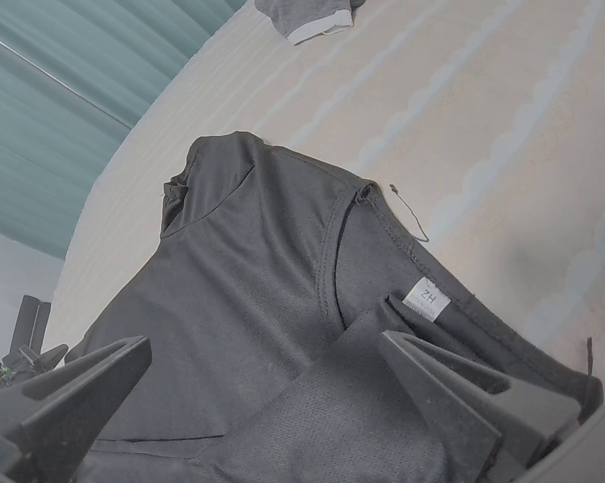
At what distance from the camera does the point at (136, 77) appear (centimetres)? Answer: ~106.4 cm
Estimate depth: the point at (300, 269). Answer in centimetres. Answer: ~17.0 cm
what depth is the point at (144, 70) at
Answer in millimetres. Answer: ~1058 mm
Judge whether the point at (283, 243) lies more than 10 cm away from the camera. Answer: yep
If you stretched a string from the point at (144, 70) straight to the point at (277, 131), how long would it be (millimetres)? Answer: ~1464 mm
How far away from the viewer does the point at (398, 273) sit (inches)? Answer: ~5.6 in
